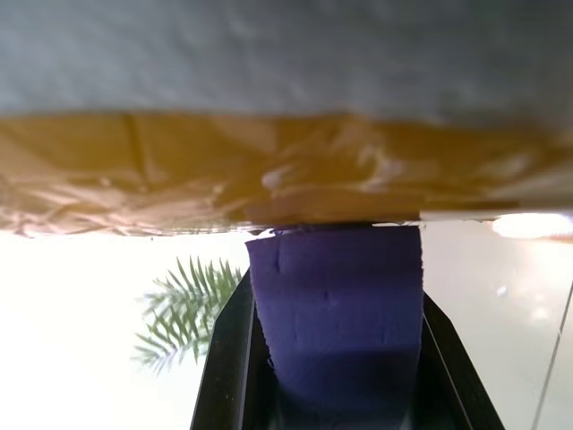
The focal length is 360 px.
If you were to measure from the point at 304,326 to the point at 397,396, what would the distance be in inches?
0.87

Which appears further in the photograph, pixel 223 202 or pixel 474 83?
pixel 223 202

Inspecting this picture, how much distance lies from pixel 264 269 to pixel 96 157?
0.098 feet

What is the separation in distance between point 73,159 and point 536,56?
0.185 ft

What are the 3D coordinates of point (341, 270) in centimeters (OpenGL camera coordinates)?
(0.9, -0.9, -5.7)

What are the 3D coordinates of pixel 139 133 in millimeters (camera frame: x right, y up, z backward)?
(-18, 10, -44)

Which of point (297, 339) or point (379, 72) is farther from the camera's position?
point (297, 339)

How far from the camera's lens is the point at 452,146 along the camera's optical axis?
1.78 inches

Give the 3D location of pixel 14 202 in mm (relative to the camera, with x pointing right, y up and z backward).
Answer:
(-43, 2, -56)

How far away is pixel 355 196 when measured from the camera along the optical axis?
0.05m

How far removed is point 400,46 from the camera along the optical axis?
0.04 metres

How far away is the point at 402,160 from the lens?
4.8 cm

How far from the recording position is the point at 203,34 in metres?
0.04

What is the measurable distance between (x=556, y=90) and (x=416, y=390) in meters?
0.05

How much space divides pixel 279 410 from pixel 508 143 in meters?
0.06

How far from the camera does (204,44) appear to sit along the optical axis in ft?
0.12

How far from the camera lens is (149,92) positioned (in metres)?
0.04

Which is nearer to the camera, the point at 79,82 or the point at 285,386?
the point at 79,82

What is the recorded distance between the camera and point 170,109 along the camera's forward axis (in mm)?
42

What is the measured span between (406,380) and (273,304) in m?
0.03

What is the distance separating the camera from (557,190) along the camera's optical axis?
0.05 metres
